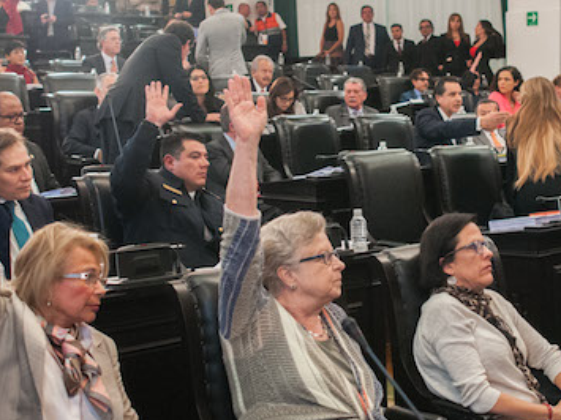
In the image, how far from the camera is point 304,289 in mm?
2269

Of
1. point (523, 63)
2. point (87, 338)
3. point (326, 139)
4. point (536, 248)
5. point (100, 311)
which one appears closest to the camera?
point (87, 338)

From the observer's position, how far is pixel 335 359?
2273mm

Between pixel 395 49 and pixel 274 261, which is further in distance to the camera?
pixel 395 49

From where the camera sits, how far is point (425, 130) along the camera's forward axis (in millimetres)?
5879

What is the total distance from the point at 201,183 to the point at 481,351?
4.41 ft

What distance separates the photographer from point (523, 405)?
2461 mm

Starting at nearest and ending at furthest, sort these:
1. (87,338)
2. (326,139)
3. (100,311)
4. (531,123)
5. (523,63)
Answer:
1. (87,338)
2. (100,311)
3. (531,123)
4. (326,139)
5. (523,63)

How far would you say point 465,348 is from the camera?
2.50m

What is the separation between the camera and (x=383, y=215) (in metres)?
4.27

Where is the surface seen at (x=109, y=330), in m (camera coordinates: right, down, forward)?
(-0.47, 0.33, 2.74)

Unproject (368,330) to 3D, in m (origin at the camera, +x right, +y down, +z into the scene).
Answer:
(0.31, 0.43, 3.42)

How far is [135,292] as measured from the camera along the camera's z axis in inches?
109

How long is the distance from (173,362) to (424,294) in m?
0.76

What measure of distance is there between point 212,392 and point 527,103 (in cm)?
259

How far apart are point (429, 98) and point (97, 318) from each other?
559 cm

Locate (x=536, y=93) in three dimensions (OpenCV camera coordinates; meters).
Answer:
(1.16, -0.53, 4.31)

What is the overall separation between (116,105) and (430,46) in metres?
6.84

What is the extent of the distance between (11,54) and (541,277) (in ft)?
19.1

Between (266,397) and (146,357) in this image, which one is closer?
(266,397)

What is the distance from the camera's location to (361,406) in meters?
2.21

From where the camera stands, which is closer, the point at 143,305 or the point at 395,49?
the point at 143,305

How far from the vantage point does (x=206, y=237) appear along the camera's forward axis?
3495 mm
